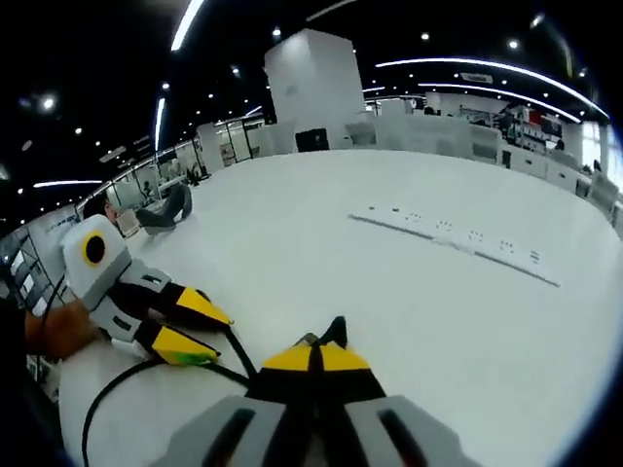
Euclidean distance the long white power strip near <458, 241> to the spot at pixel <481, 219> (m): 0.081
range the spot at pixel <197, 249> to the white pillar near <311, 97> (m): 2.686
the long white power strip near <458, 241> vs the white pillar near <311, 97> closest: long white power strip
